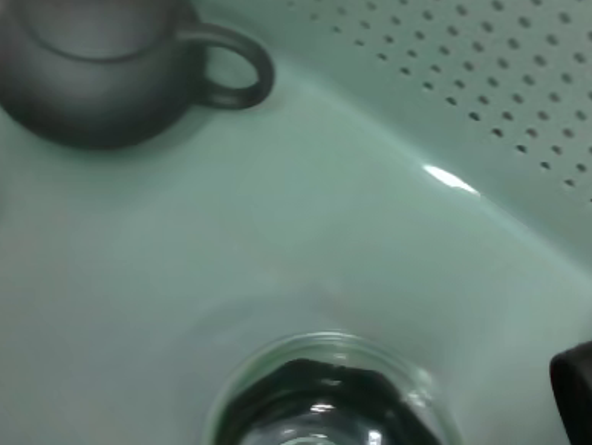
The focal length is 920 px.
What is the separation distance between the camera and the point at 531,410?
1.065ft

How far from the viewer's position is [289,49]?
36.9cm

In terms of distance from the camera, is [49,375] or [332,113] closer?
[49,375]

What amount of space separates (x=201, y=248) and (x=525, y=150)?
12.2cm

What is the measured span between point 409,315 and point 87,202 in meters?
0.12

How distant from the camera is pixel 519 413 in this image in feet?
1.06

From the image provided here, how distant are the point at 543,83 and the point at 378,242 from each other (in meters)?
0.09

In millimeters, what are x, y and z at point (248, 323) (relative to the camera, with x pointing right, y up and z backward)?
(-16, -35, -321)

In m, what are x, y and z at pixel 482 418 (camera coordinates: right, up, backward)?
(0.063, -0.066, -0.321)

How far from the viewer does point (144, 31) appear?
0.32 meters

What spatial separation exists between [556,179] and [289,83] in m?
0.11

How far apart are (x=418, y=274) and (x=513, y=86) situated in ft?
0.25

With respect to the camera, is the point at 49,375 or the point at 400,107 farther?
the point at 400,107

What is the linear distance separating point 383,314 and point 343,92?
0.305 ft

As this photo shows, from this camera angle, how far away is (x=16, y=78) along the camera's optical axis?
0.32 metres

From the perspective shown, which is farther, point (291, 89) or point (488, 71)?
point (291, 89)

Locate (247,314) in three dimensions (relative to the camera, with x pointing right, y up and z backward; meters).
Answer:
(-0.017, -0.032, -0.322)

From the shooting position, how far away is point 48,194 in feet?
1.09

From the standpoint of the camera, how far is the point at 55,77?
12.48 inches

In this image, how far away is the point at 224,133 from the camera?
0.36 m

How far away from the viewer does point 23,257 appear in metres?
0.32
